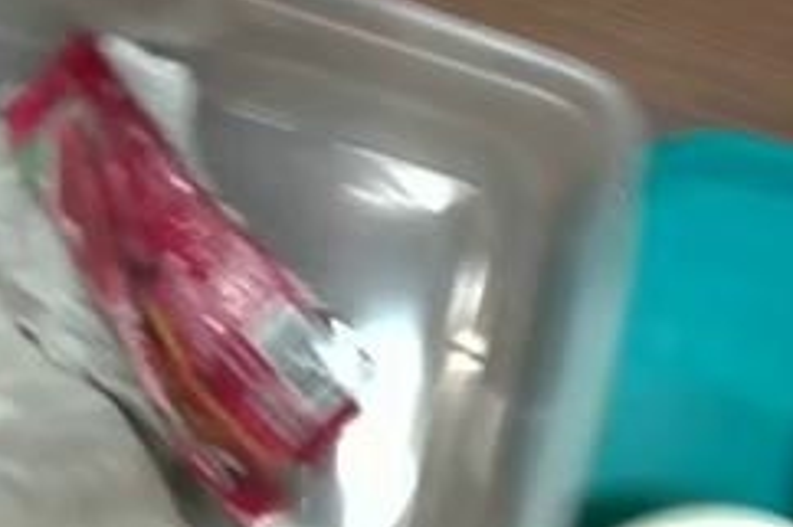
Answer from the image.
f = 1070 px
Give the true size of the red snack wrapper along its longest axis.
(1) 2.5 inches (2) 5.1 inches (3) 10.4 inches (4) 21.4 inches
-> (2)
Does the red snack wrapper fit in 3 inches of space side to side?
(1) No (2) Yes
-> (2)
